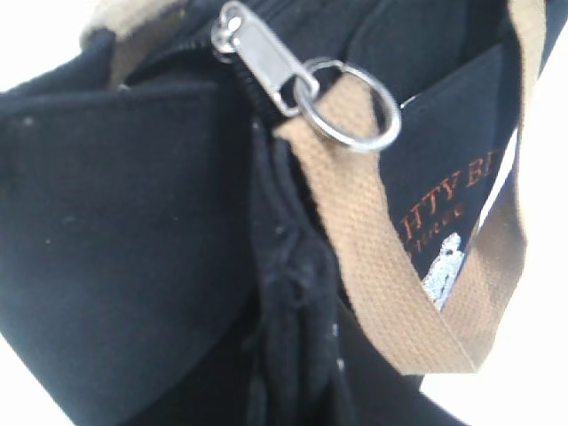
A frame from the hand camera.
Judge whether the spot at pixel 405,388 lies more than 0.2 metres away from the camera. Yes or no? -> No
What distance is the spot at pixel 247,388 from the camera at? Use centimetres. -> 7.0 centimetres
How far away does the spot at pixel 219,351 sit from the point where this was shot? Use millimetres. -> 83 millimetres
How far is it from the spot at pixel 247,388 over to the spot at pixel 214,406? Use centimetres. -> 0.7 centimetres
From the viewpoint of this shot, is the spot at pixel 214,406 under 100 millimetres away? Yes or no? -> Yes
